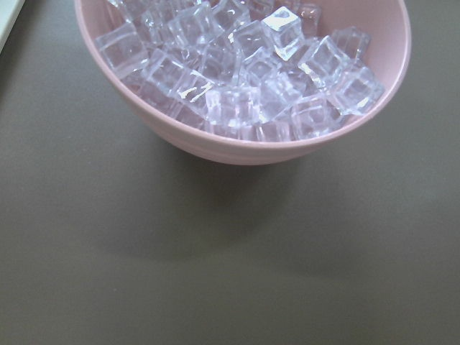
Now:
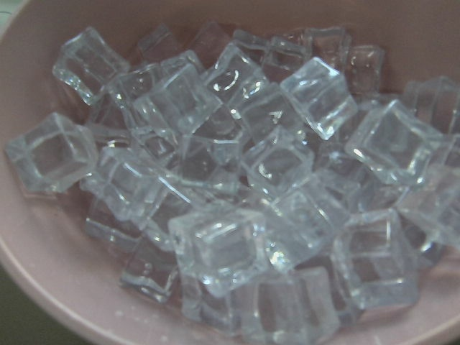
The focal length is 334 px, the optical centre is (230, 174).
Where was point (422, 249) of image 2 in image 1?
[335, 118]
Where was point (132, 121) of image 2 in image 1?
[158, 37]
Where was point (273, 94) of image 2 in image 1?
[256, 27]
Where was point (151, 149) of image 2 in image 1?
[176, 56]
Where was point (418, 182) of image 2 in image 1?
[335, 82]
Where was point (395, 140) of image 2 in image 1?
[326, 60]
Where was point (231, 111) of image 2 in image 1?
[228, 36]
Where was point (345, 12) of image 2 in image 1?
out of view
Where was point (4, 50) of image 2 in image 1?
out of view
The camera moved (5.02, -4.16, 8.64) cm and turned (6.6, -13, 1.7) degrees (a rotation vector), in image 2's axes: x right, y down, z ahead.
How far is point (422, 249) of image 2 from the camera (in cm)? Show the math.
Match in image 1: (335, 118)
Lens distortion: small
With the camera's turn undone = (335, 118) rotated by (-6.6, 13, -1.7) degrees = (423, 149)
Parallax in y = 149 - 249 = -100 px
Pixels from centre = 149 - 174 = -25 px
Depth = (focal length * move down - pixels from centre * move ahead) / parallax = (334 * (-4.16) - (-25) * 8.64) / (-100) = (-1389.44 - (-216)) / (-100) = -1173.44 / (-100) = 11.7 cm
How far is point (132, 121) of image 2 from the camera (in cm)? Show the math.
Match in image 1: (158, 37)
Lens distortion: small
With the camera's turn undone = (158, 37) rotated by (-6.6, 13, -1.7) degrees = (233, 84)
Parallax in x = 233 - 132 = 101 px
Pixels from centre = 233 - 230 = 3 px
Depth = (focal length * move right - pixels from centre * move ahead) / parallax = (334 * 5.02 - 3 * 8.64) / 101 = (1676.68 - 25.92) / 101 = 1650.76 / 101 = 16.3 cm
